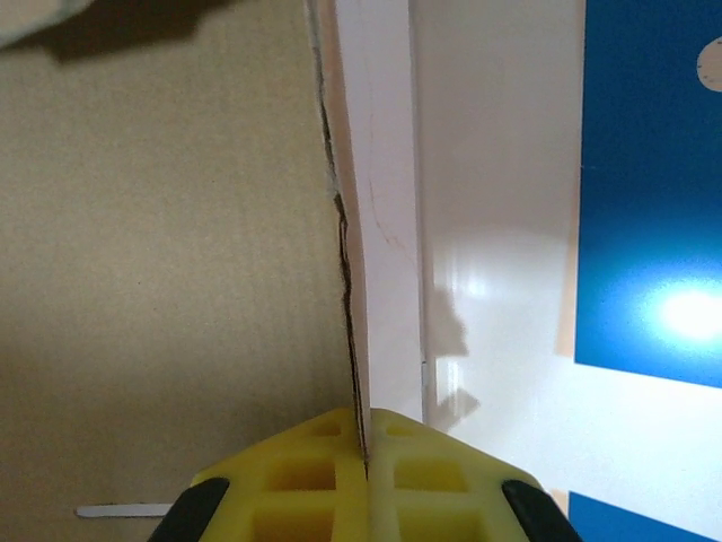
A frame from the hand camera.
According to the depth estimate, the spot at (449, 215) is 0.429 m from the camera.
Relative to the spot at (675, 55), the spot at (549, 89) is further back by 0.050 m.
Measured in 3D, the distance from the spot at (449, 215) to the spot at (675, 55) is 0.205 m.
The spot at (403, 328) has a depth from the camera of 0.396 m.
